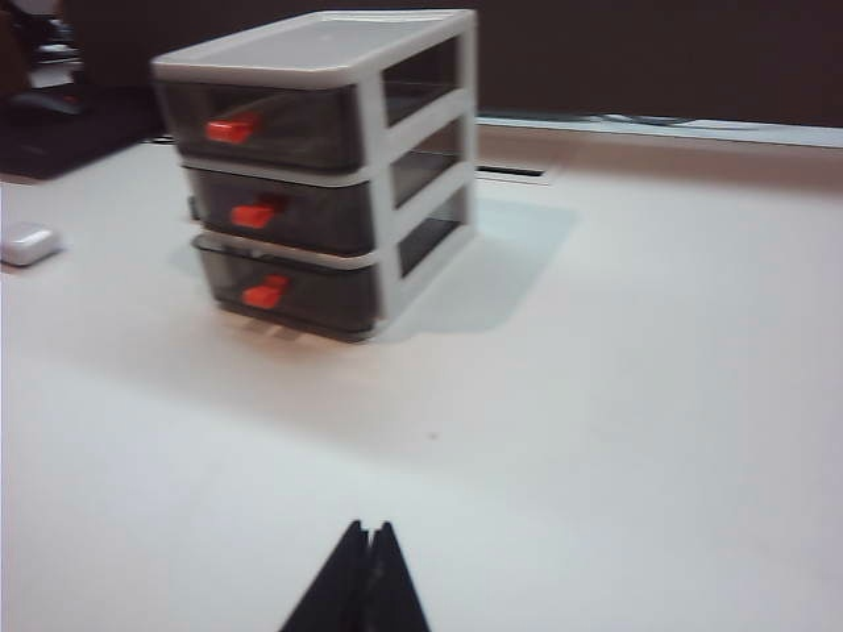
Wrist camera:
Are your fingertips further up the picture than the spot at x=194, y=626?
yes
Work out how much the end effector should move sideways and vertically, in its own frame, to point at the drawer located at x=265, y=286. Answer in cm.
left by 10 cm and down by 10 cm
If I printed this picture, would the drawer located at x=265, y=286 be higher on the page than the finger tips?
yes
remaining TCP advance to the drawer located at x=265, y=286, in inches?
approx. 10 in
